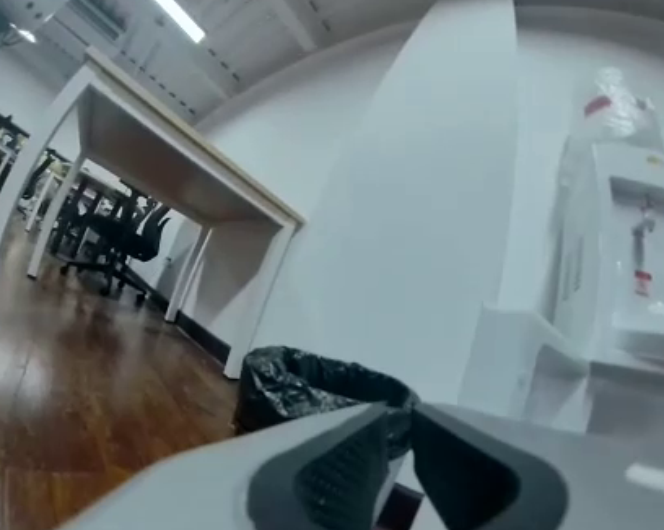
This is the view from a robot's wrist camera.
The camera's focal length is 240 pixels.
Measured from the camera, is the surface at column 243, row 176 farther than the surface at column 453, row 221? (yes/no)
yes

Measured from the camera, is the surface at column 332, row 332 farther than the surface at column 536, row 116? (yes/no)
no

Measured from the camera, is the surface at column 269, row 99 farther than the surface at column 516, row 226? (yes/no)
yes

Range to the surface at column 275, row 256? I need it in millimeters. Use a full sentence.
In this image, the depth of the surface at column 275, row 256 is roughly 1001 mm.

